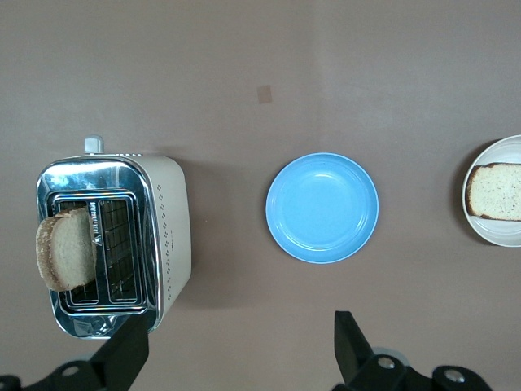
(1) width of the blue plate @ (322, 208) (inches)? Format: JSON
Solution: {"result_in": 7.9}
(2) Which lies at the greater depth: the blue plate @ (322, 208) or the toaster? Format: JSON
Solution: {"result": "blue plate"}
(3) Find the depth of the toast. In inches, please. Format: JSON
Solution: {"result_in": 15.2}
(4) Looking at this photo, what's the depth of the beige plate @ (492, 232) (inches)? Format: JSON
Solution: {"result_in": 22.4}
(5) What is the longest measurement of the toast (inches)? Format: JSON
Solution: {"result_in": 3.8}
